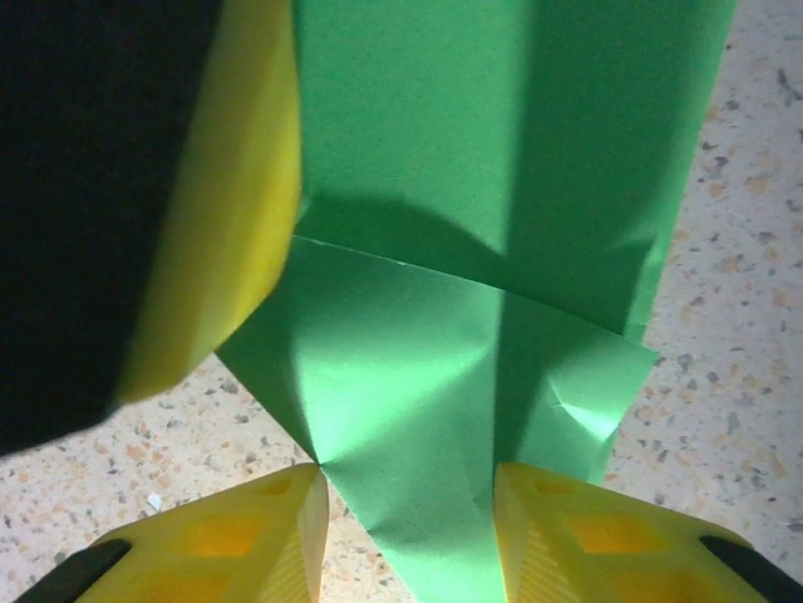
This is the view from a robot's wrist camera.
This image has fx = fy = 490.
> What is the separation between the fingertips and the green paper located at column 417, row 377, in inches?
0.8
